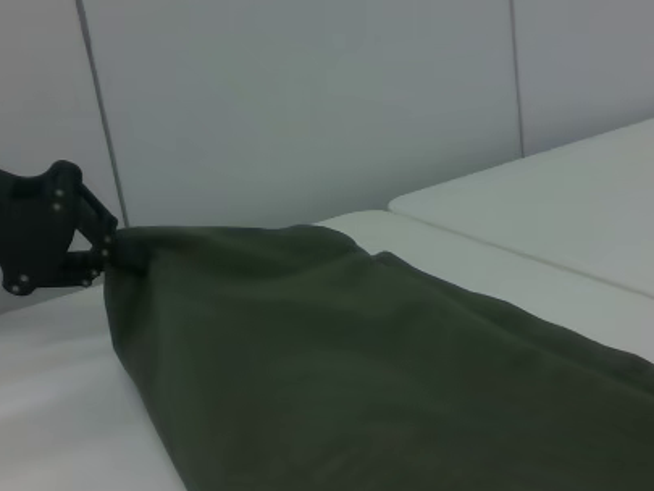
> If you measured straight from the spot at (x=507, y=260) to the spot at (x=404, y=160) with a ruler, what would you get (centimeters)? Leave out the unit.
24.1
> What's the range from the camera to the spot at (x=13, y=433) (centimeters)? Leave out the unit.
52.8
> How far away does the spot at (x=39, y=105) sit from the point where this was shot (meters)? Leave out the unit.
0.736
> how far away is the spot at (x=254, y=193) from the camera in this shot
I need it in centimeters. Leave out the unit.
83.2
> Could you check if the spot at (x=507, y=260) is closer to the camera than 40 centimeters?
No
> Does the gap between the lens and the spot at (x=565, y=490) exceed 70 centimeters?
No
